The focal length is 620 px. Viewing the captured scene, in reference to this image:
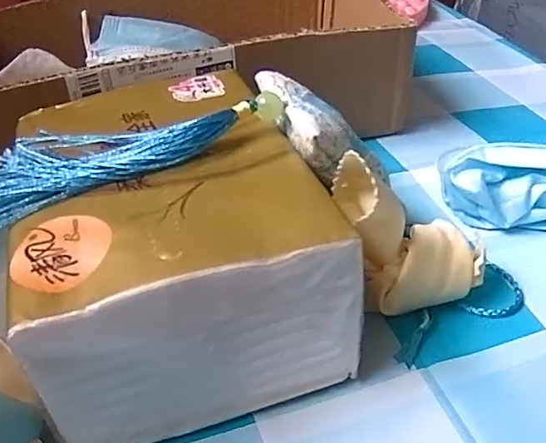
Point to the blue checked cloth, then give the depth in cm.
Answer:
(520, 389), 18.6 cm

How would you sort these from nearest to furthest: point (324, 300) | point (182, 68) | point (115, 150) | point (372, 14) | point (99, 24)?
point (324, 300) → point (115, 150) → point (182, 68) → point (372, 14) → point (99, 24)

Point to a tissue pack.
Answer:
(179, 256)

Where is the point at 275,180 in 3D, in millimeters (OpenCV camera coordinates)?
(1, -12, 180)

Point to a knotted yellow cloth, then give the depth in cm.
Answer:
(420, 264), 20.2 cm

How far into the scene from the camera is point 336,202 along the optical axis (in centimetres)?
18.8

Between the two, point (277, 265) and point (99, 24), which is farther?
point (99, 24)

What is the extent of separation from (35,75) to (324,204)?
0.18m

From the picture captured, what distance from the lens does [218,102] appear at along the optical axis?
0.746ft

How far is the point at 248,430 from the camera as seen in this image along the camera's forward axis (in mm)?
181

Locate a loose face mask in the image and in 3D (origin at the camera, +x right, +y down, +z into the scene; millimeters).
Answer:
(520,189), at (102, -16, 244)

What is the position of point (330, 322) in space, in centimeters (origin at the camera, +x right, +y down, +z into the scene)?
(1.6, 2.9, 17.4)

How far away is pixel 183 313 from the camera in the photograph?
154mm

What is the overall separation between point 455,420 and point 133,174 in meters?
0.12

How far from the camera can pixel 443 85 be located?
15.26 inches

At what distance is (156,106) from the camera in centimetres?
22.7

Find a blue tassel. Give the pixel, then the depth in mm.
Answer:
(88,164), 185 mm

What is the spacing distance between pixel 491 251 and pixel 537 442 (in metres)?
0.10

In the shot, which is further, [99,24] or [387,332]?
[99,24]

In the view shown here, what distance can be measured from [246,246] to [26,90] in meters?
0.15

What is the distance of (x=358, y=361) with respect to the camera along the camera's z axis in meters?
0.19

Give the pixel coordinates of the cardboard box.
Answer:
[188,106]

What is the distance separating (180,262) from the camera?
15.2 centimetres
